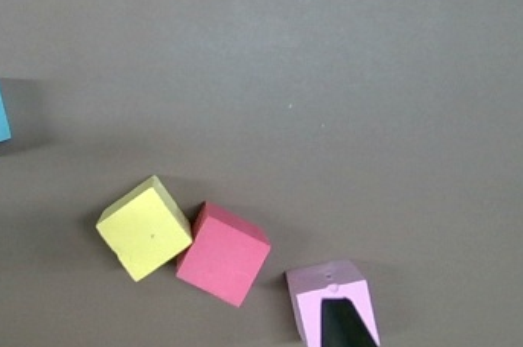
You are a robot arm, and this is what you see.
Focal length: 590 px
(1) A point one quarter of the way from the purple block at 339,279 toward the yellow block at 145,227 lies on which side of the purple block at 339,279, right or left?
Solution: Left
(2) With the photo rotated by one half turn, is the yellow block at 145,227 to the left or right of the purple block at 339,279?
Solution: Right
